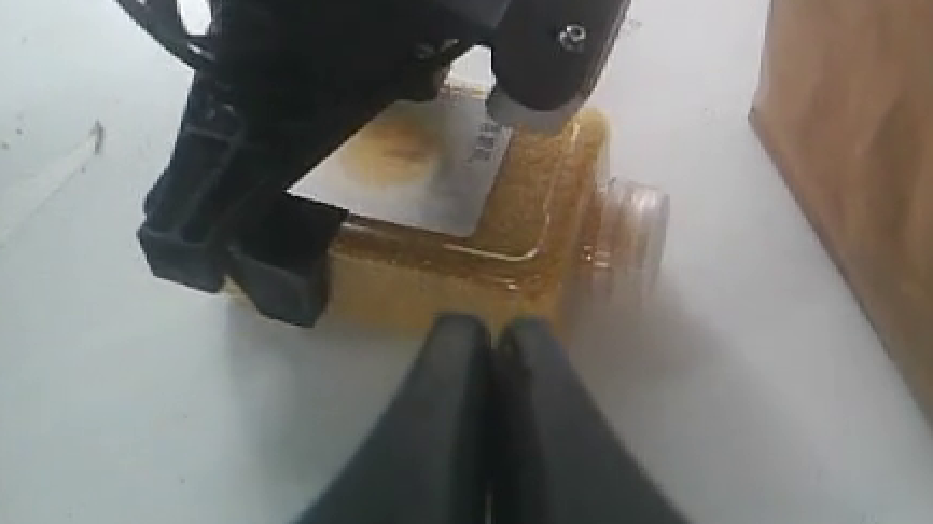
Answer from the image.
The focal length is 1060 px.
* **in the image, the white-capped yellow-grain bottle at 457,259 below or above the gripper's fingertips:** above
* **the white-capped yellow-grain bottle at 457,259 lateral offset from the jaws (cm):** left 0.8
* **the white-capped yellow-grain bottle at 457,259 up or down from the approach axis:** down
